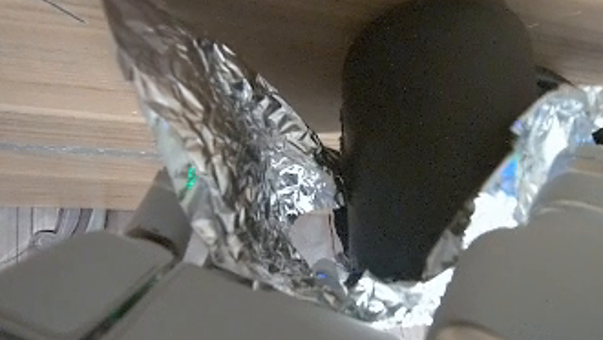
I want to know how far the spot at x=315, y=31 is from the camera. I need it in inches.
7.9
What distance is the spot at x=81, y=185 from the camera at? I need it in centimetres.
45.9
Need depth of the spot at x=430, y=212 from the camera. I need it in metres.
0.132
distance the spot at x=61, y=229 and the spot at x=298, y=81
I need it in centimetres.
48.6
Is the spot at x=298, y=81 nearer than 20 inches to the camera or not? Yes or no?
yes
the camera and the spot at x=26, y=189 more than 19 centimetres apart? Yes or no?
yes
